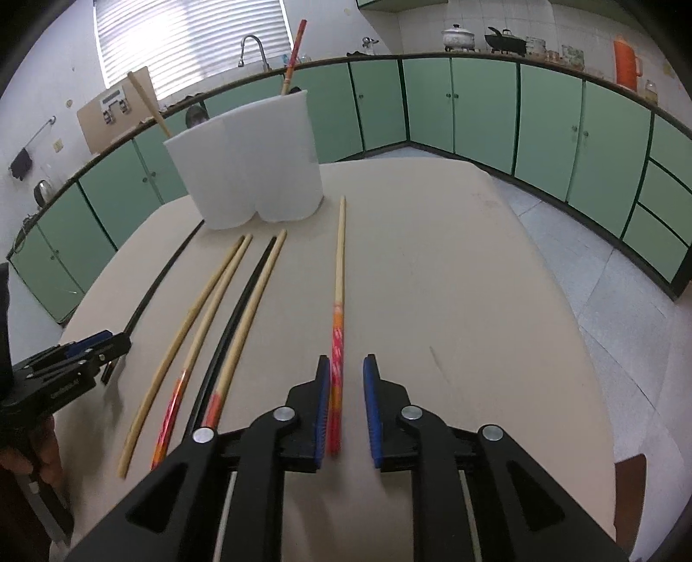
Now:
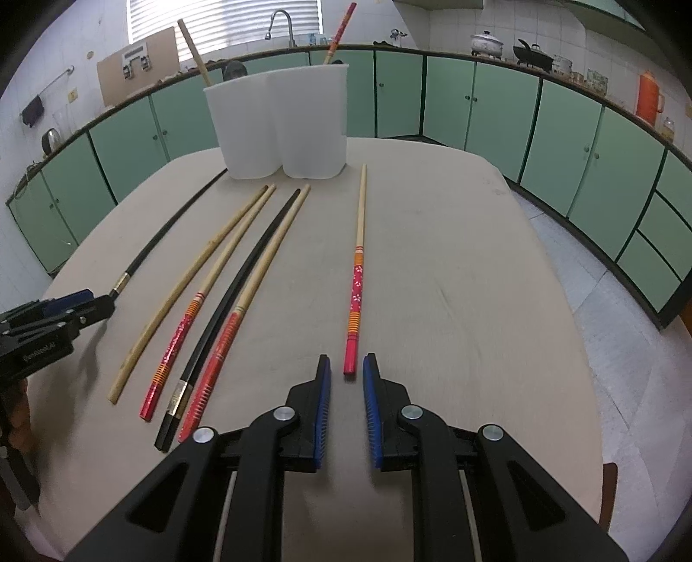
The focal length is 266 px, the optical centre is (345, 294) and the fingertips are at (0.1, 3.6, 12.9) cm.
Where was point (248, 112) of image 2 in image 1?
[211, 160]
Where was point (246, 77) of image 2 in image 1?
[205, 122]
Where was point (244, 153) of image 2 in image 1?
[217, 202]
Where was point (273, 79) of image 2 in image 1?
[231, 121]
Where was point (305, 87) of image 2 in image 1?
[262, 125]
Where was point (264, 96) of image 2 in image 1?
[225, 140]
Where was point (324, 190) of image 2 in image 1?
[301, 234]
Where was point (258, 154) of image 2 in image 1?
[231, 201]
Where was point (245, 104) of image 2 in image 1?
[207, 152]
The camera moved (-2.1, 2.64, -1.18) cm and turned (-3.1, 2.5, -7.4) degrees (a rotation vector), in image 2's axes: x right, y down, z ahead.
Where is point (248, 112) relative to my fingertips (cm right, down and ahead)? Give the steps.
Match in image 1: (211, 160)
Lens distortion: noticeable, but triangulation still works here
Corrected for the turn = (211, 160) rotated by (3.1, -2.5, 7.4) degrees = (212, 120)
Shift in x = 212 - 248 = -36 px
Pixels from centre = 212 - 345 = -133 px
Depth = (focal length · move right - pixels from centre · move ahead) / shift = (266 · (-2.1) - (-133) · (-1.18)) / (-36) = (-558.6 - 156.94) / (-36) = -715.54 / (-36) = 19.9 cm
Right of the camera ≈ -9.4 cm
Down from the camera ≈ -17.5 cm
Offset = (right, down, depth) - fingertips = (-9.4, -17.5, 19.9) - (0.1, 3.6, 12.9) = (-9.5, -21.1, 7.0) cm
Is that point where the fingertips would close? no
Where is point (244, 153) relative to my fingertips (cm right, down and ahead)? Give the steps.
Match in image 1: (217, 202)
Lens distortion: noticeable, but triangulation still works here
Corrected for the turn = (217, 202) rotated by (3.1, -2.5, 7.4) degrees = (214, 166)
Shift in x = 214 - 244 = -30 px
Pixels from centre = 214 - 345 = -131 px
Depth = (focal length · move right - pixels from centre · move ahead) / shift = (266 · (-2.1) - (-131) · (-1.18)) / (-30) = (-558.6 - 154.58) / (-30) = -713.18 / (-30) = 23.8 cm
Right of the camera ≈ -10.8 cm
Down from the camera ≈ -14.9 cm
Offset = (right, down, depth) - fingertips = (-10.8, -14.9, 23.8) - (0.1, 3.6, 12.9) = (-10.9, -18.5, 10.9) cm
Is that point where the fingertips would close? no
